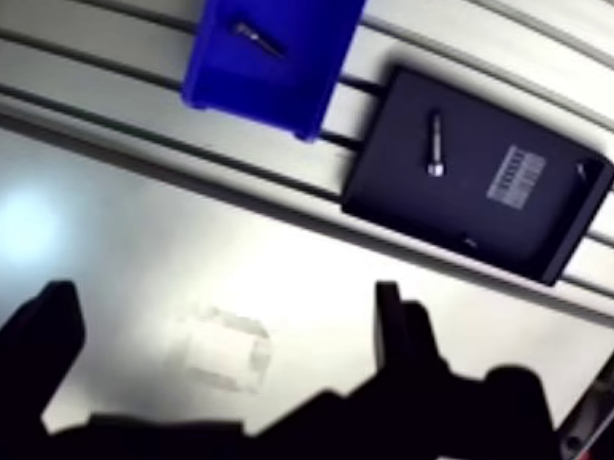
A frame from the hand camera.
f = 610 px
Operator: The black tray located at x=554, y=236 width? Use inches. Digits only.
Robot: 5.1
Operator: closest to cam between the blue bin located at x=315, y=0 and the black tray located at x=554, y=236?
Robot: blue bin
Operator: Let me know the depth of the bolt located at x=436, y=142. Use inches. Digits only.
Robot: 19.1
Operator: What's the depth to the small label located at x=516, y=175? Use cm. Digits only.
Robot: 50.6
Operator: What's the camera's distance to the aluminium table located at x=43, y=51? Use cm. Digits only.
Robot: 46.7
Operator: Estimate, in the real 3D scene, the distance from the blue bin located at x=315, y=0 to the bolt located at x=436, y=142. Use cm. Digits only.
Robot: 14.8
